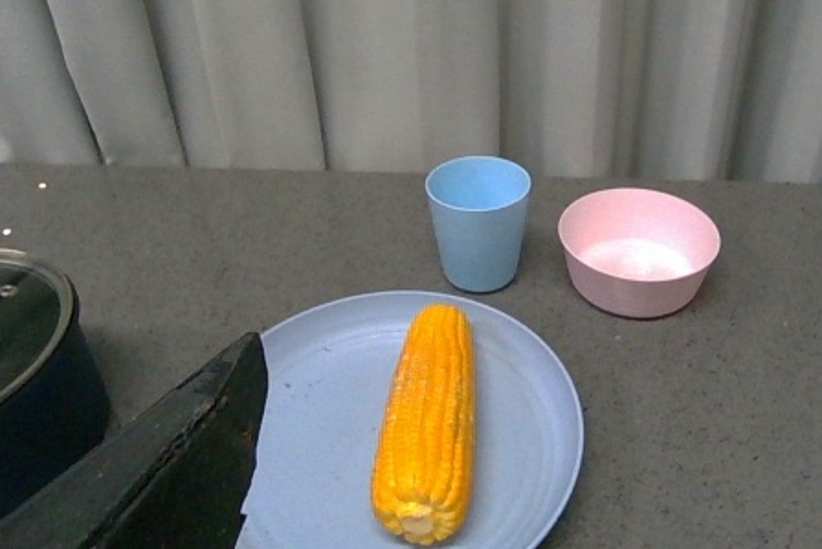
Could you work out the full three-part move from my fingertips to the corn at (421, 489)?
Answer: left: 4.3 cm; down: 23.4 cm; forward: 15.6 cm
